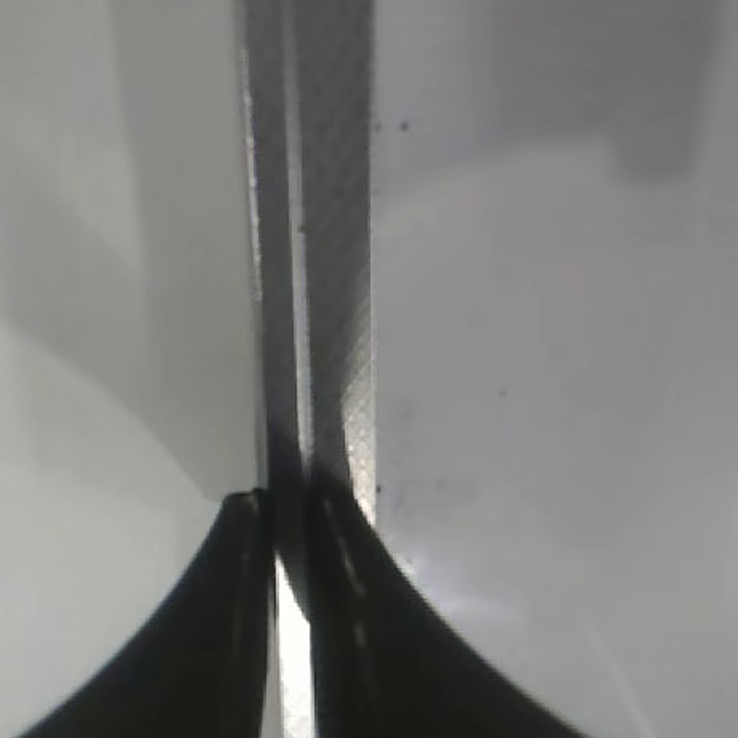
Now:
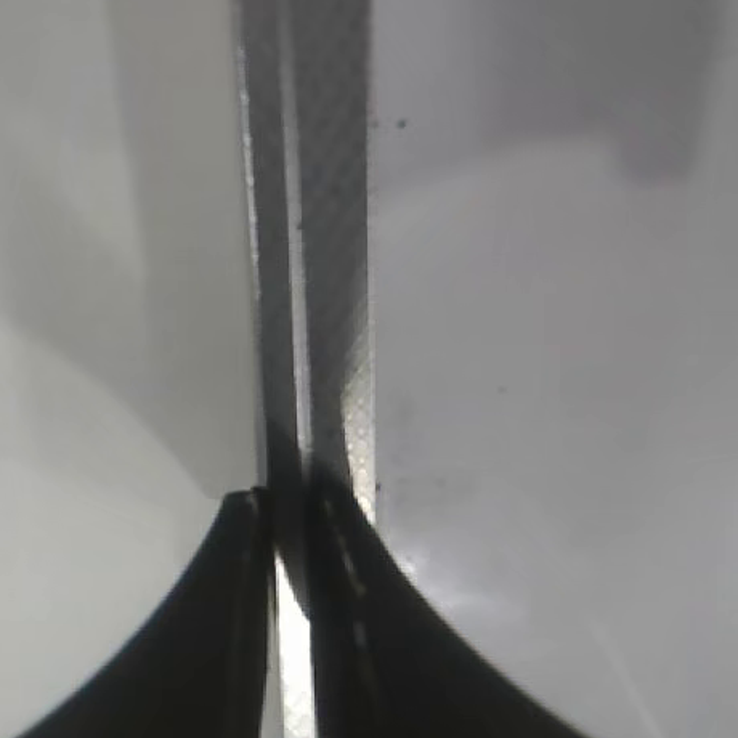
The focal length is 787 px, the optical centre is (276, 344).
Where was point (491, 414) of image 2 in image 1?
[492, 426]
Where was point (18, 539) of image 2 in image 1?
[20, 550]
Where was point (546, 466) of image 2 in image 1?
[547, 477]
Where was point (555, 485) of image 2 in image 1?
[557, 496]
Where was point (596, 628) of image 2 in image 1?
[597, 639]
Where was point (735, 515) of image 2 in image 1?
[736, 527]
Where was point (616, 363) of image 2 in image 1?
[617, 375]
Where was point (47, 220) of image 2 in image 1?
[51, 233]
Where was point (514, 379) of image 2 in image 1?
[515, 391]
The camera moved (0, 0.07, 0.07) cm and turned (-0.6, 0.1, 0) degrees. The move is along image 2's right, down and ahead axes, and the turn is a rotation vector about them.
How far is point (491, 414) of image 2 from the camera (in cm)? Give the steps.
Match in image 1: (492, 426)
Lens distortion: small
Corrected for the turn = (492, 426) rotated by (0.6, -0.1, 0) degrees = (490, 418)
Disparity in y = 418 - 414 = 4 px, too small to triangulate
Depth by eye ≈ 14.1 cm
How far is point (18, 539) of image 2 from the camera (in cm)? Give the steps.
Match in image 1: (20, 550)
Lens distortion: small
Corrected for the turn = (20, 550) rotated by (0.6, -0.1, 0) degrees = (19, 541)
Disparity in y = 541 - 539 = 2 px, too small to triangulate
Depth by eye ≈ 14.7 cm
